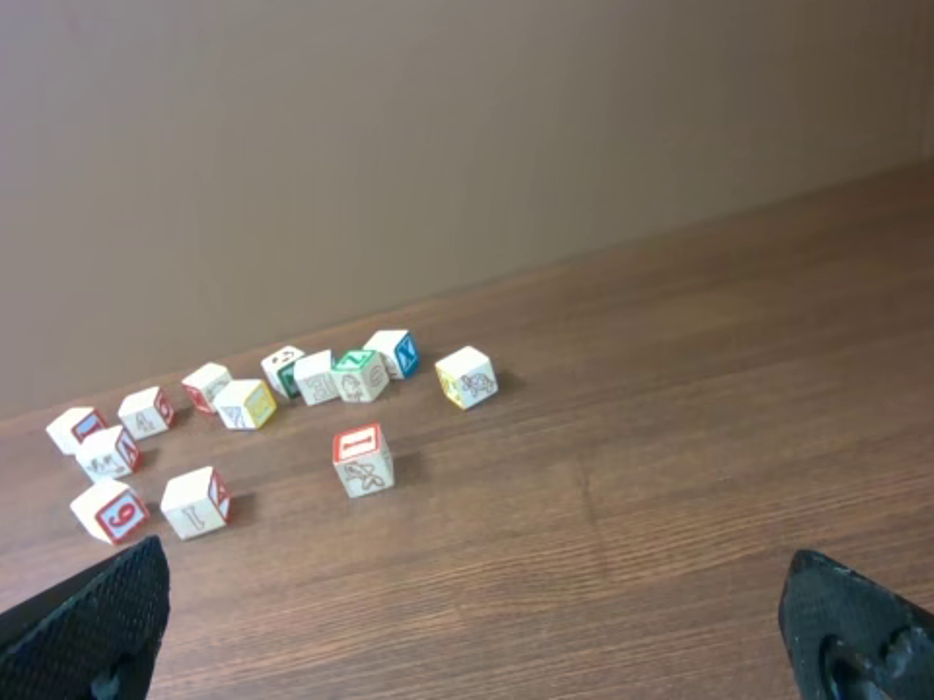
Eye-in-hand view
Q1. Where does the baseball cube near (195, 506) sit laterally compared with the fingertips, in metres? Just the number. Count right as positive.
A1. -0.178

Q2. With respect to the gripper, is the blue-marked cube near (394, 343) located on the left or on the right?
A2. left

Q3. In the approach direction, what's the distance between the fingertips and the blue-marked cube near (394, 343), in metres? Just the number.
A3. 0.390

